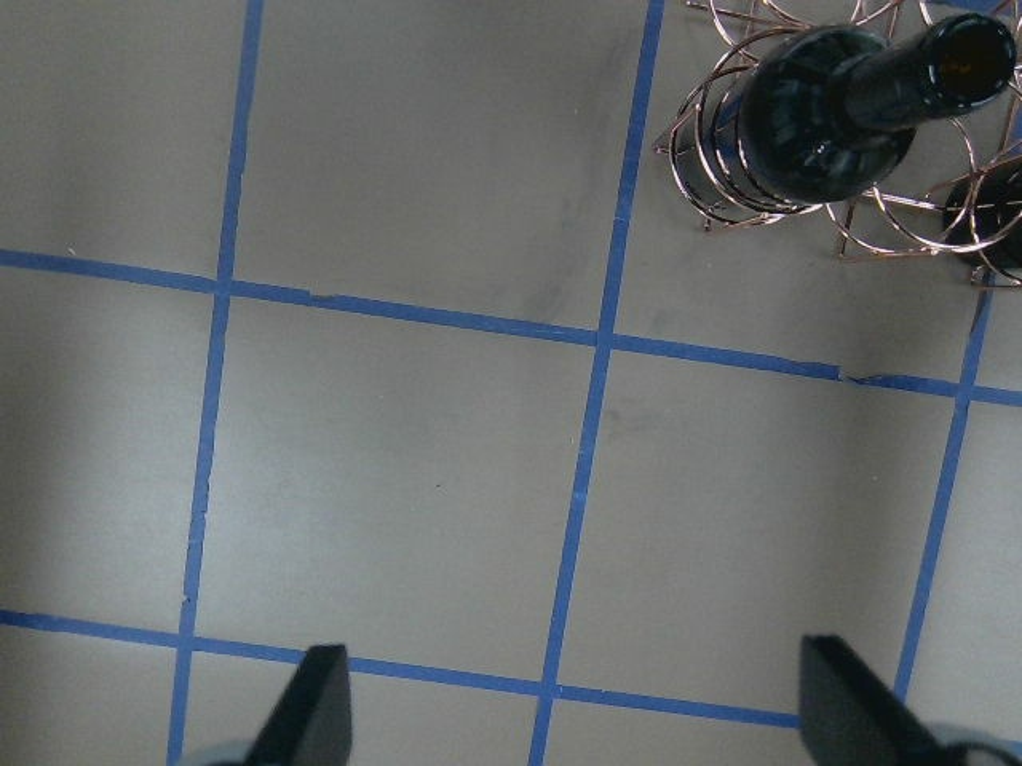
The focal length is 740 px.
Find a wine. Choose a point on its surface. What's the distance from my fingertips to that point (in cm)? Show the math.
Where the fingertips would meet: pixel (570, 655), depth ≈ 16.0 cm
Wine: pixel (815, 126), depth ≈ 29.0 cm
Ahead = object depth − fingertip depth = 29.0 − 16.0 = 13.0 cm
Right of the fingertips ≈ 10.5 cm
Down from the fingertips ≈ -15.9 cm
Total distance = √(ahead² + right² + down²) = √(13.0² + 10.5² + (-15.9)²) = 23.1 cm
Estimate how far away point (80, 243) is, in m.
0.463
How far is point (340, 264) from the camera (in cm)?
46.6
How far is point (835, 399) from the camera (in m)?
0.479
